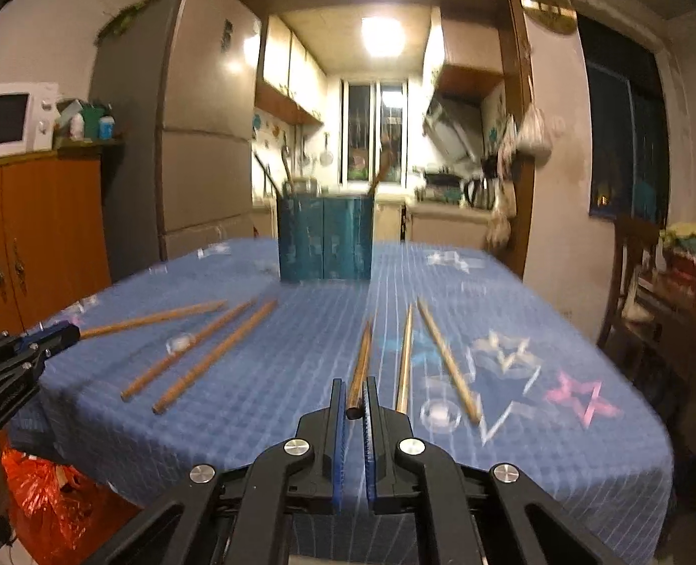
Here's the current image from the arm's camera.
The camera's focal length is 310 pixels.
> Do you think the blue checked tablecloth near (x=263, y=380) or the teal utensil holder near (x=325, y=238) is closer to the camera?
blue checked tablecloth
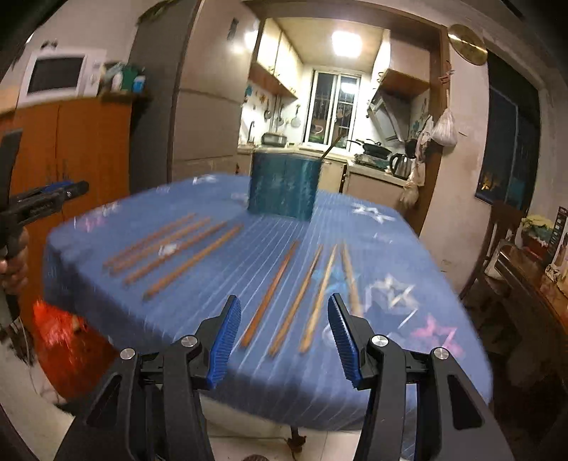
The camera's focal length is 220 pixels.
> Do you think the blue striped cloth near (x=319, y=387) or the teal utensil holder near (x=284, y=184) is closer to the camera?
blue striped cloth
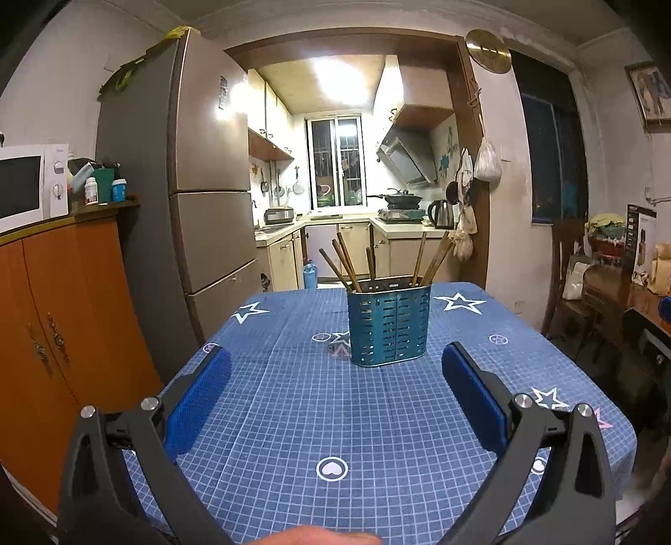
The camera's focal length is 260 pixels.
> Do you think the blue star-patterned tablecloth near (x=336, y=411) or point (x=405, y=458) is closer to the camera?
point (x=405, y=458)
